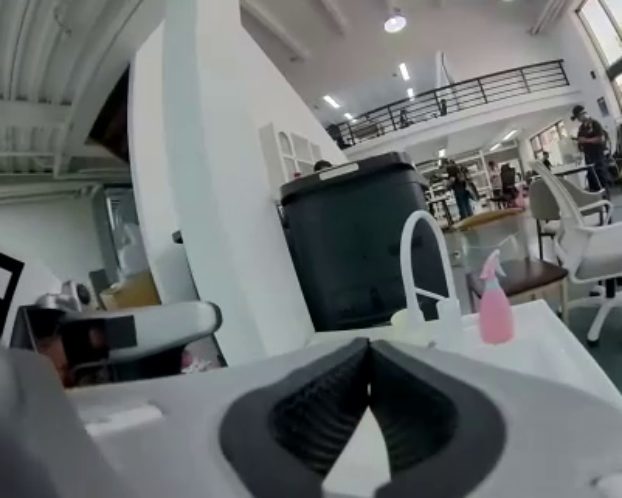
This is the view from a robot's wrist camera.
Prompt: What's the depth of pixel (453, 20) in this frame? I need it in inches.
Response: Maybe 135.0 inches.

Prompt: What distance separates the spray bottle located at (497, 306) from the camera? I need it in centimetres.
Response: Estimated at 42.0 centimetres.

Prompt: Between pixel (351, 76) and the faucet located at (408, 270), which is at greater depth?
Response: I think pixel (351, 76).

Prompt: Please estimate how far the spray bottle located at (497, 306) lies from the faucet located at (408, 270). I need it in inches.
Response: My estimate is 11.2 inches.

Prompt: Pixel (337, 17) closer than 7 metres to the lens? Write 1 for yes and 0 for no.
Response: 1

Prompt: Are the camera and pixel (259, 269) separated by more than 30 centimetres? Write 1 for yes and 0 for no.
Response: 1

